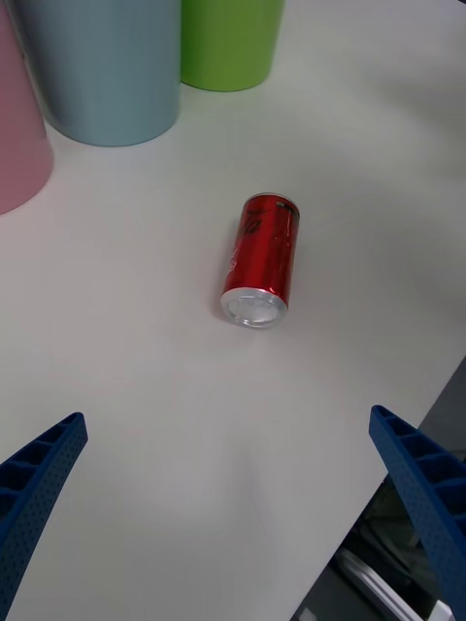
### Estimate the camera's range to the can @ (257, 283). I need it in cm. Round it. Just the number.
27

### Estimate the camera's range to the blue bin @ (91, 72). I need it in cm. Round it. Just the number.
33

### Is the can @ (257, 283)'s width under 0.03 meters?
no

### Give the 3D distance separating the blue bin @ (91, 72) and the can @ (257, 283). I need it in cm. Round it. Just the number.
24

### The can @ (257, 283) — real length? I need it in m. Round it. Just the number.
0.11

